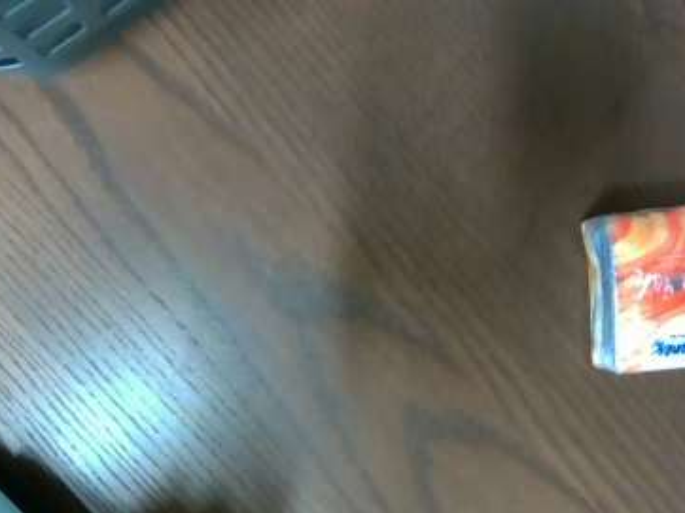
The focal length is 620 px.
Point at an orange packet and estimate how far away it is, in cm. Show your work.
Position in the image: (653, 247)
Edge pixels: (649, 211), (662, 368)
Size in the image = sqrt((662 - 649)^2 + (368 - 211)^2) = 158 px
Physical size: about 7.1 cm
Distance from the camera = focal length * physical size / size in the image = 620 * 7.1 / 158 = 27.9 cm
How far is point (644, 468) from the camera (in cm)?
30.9
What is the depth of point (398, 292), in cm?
30.9
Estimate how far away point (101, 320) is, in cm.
31.6
